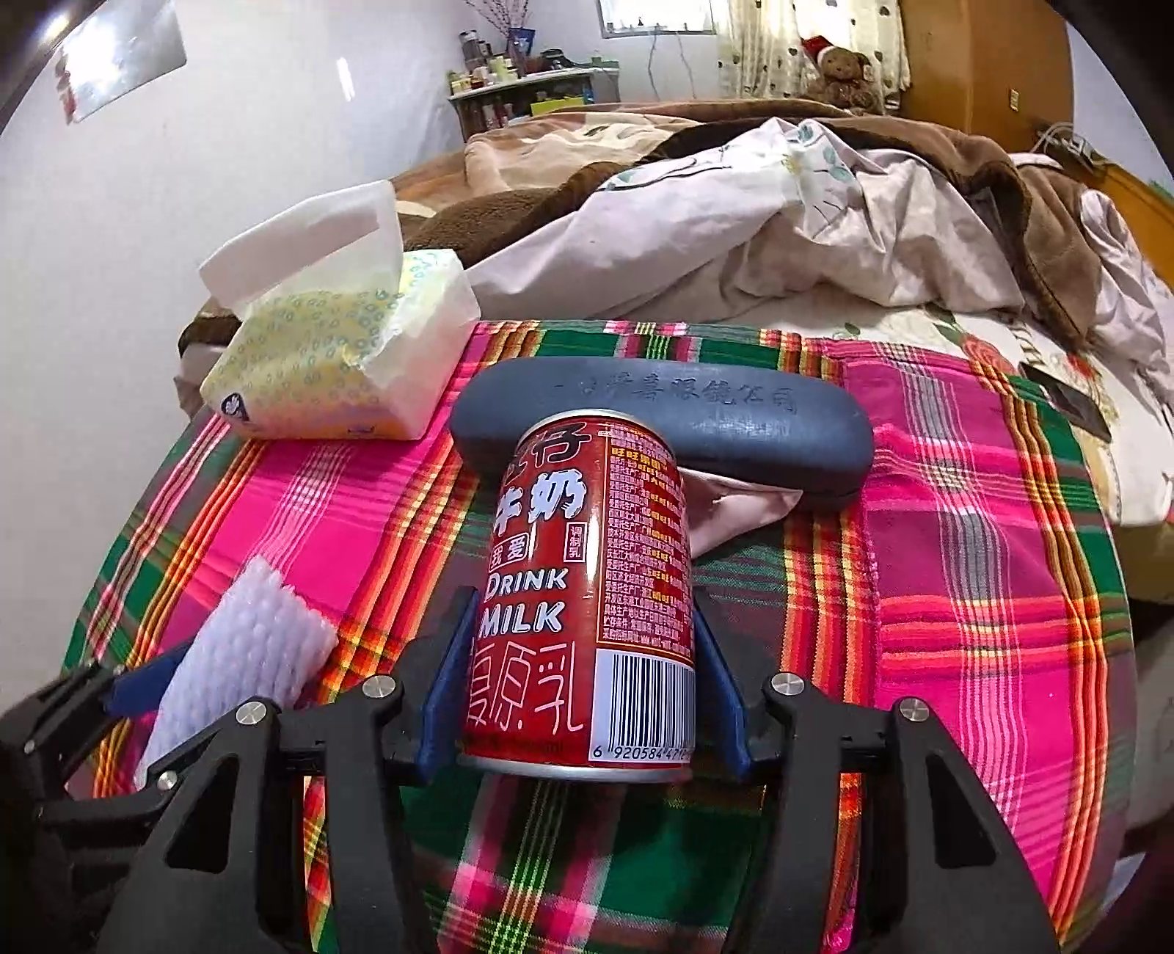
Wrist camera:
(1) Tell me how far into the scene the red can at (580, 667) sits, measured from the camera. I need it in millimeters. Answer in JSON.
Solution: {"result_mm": 74}
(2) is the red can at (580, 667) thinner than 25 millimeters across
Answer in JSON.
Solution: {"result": false}
